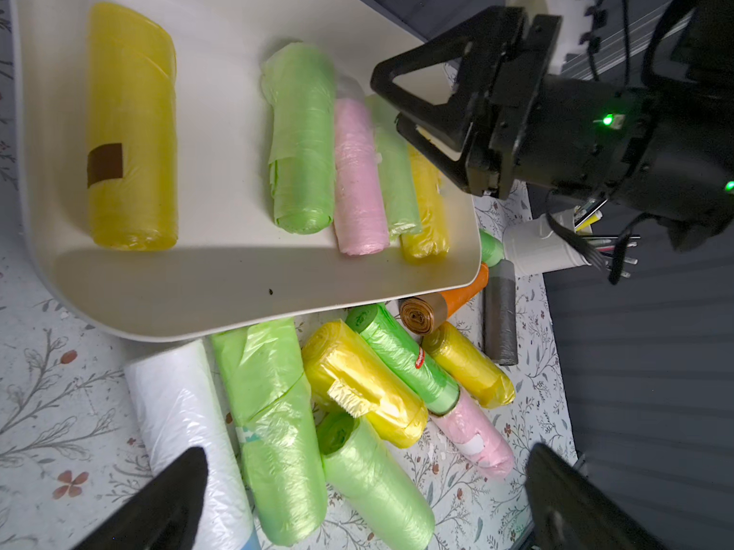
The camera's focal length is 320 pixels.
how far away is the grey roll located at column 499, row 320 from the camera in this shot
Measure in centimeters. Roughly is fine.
About 47 centimeters.

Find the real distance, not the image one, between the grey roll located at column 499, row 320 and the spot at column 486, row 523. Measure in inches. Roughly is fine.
Best guess: 10 inches.

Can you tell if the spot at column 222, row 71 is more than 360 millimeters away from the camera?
no

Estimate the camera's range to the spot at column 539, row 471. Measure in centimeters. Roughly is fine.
9 centimeters.

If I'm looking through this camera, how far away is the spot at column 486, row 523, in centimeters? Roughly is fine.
42 centimeters from the camera.

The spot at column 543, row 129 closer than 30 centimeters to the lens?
yes

